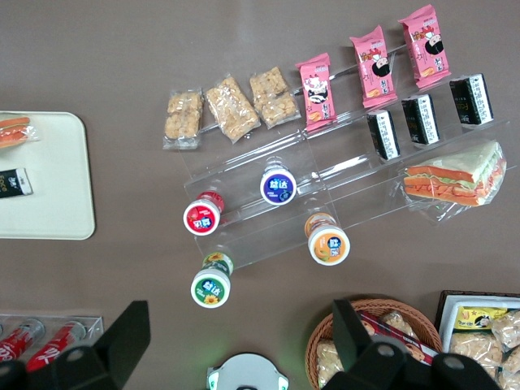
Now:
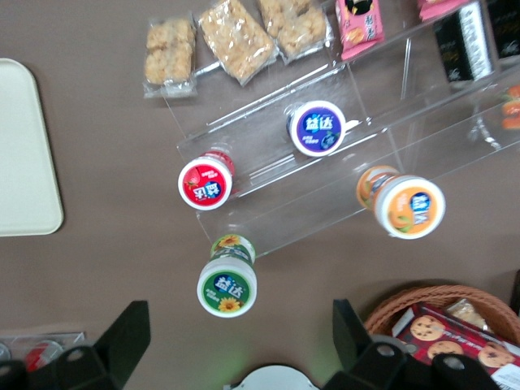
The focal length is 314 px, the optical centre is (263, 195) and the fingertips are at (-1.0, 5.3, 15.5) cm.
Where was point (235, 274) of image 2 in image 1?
[216, 280]
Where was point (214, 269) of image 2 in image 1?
[203, 276]
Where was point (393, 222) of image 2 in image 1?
[317, 254]
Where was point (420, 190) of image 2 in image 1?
[334, 235]
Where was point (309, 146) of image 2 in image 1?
[271, 198]
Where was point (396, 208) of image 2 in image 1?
[318, 245]
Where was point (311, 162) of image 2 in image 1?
[273, 208]
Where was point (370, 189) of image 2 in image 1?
[309, 230]
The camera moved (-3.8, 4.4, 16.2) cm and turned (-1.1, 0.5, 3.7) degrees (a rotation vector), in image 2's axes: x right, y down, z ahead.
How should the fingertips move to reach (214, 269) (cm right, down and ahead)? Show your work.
Match in image 1: (203, 276)
Lens distortion: small
With the camera's turn undone = (203, 276) rotated by (1.1, -0.5, -3.7) degrees = (206, 274)
Shift in x = 206 - 214 = -8 px, too small to triangulate
Depth by eye ≈ 27.9 cm
Right of the camera = (x - centre x) * depth / focal length = (214 - 263) * 27.9 / 314 = -4.4 cm
Down from the camera = (y - centre y) * depth / focal length = (269 - 195) * 27.9 / 314 = 6.6 cm
Offset = (right, down, depth) - fingertips = (-4.4, 6.6, 27.9) - (-1.0, 5.3, 15.5) = (-3.4, 1.3, 12.4) cm
Between the fingers? no
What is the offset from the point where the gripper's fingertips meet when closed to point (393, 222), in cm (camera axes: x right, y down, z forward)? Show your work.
Match in image 1: (317, 254)
Lens distortion: small
With the camera's turn undone = (317, 254) rotated by (1.1, -0.5, -3.7) degrees = (317, 244)
Shift in x = 317 - 393 = -76 px
Pixels from centre = 317 - 263 = 54 px
Depth = (focal length * move right - pixels from centre * move ahead) / shift = (314 * (-3.8) - 54 * 16.2) / (-76) = (-1193.2 - 874.8) / (-76) = -2068 / (-76) = 27.2 cm
Right of the camera = (x - centre x) * depth / focal length = (393 - 263) * 27.2 / 314 = 11.3 cm
Down from the camera = (y - centre y) * depth / focal length = (222 - 195) * 27.2 / 314 = 2.3 cm
Offset = (right, down, depth) - fingertips = (11.3, 2.3, 27.2) - (-1.0, 5.3, 15.5) = (12.3, -3.0, 11.7) cm
Between the fingers? no
